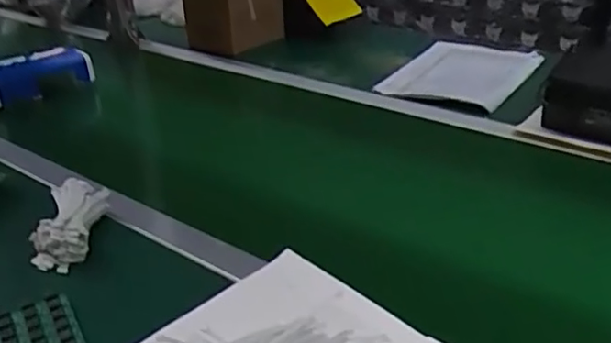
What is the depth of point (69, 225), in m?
0.620
